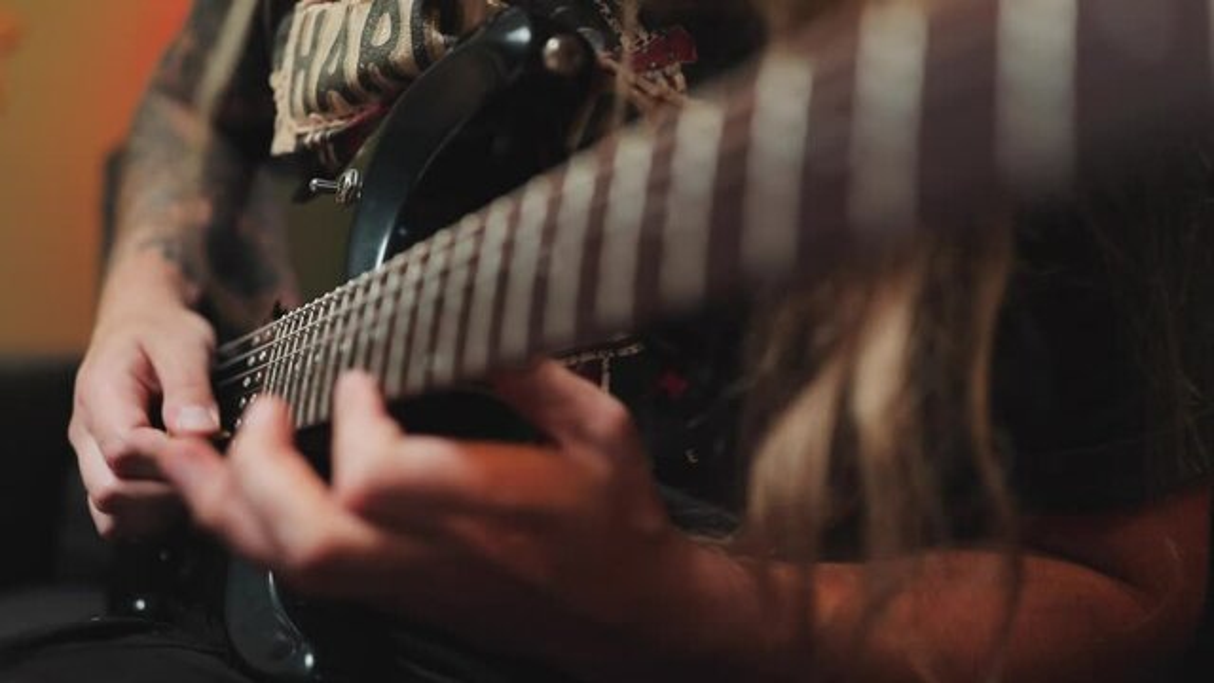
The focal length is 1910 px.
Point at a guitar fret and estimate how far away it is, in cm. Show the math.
Pixel: (776, 164)
Endpoints: (763, 276), (788, 55)
Size in pixels = sqrt((788 - 763)**2 + (276 - 55)**2) = 222 px
Actual size ~ 4.8 cm
Depth = focal length * actual size / size in pixels = 1910 * 4.8 / 222 = 41.3 cm
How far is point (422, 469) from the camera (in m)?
0.45
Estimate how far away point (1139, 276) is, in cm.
54.8
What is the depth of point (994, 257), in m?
0.52
